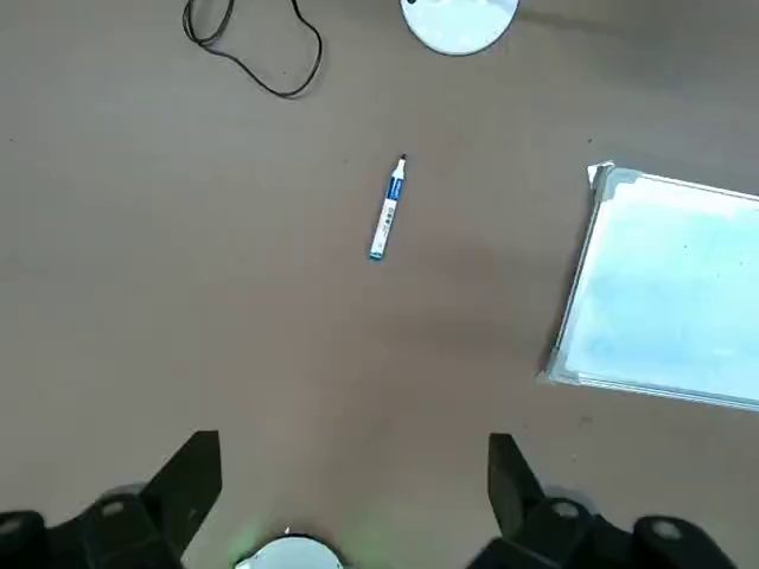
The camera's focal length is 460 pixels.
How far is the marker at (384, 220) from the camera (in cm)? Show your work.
Actual span ≈ 13.5 cm
Endpoints: (374, 259), (403, 155)
Span in the image = √((403 − 374)² + (259 − 155)²) = 108 px
Distance = focal length × actual span ÷ span in the image = 460 × 13.5 ÷ 108 = 57.5 cm
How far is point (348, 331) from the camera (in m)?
0.625
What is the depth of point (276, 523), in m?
0.689
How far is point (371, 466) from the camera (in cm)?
67.3
